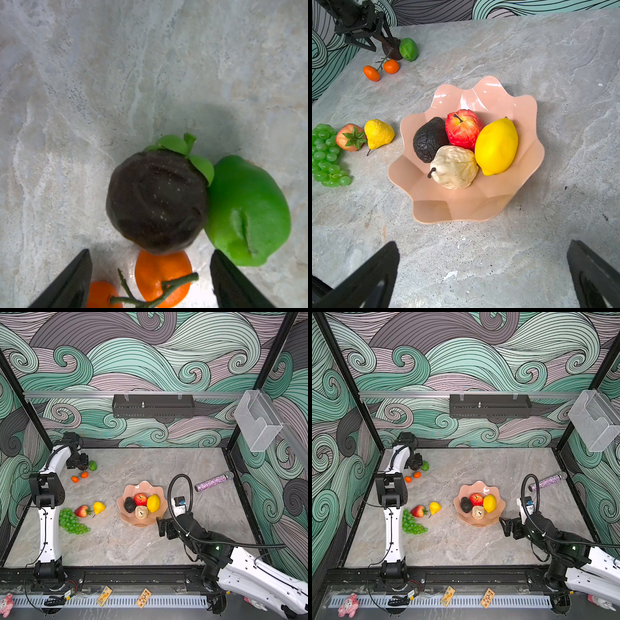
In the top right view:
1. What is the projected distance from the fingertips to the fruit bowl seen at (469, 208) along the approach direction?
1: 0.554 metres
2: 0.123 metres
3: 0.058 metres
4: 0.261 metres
2
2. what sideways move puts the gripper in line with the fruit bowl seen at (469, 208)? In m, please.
left 0.016 metres
